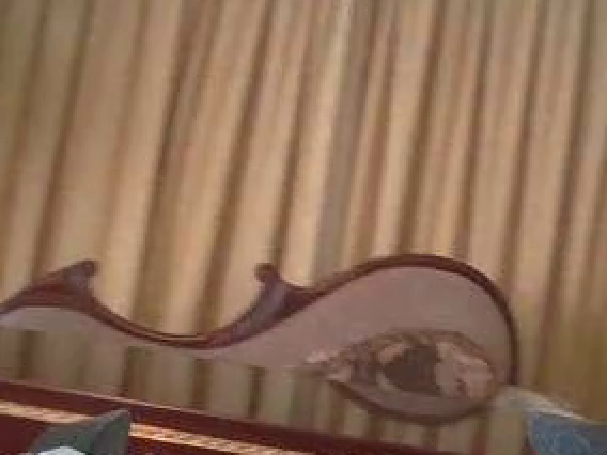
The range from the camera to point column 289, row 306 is 2.65 m.
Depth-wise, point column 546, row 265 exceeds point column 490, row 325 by 0.58 m.
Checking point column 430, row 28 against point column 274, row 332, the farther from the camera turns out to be point column 430, row 28.
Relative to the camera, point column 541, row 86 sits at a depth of 3.23 m.
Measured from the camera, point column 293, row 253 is 3.14 m away.
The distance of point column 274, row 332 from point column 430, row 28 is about 1.38 m.
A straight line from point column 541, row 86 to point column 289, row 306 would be 1.38 m long.
